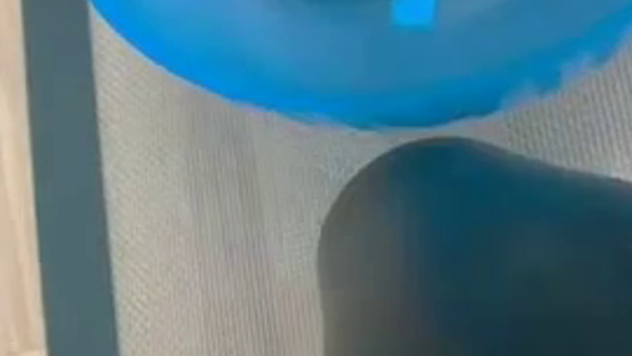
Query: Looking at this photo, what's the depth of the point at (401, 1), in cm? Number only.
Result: 22
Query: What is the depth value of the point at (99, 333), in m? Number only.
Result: 0.23
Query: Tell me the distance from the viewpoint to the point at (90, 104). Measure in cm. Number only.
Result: 25
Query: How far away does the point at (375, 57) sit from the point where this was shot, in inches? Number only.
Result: 8
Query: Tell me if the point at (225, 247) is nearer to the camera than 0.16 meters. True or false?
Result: False
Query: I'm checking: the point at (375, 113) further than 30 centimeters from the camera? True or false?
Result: False
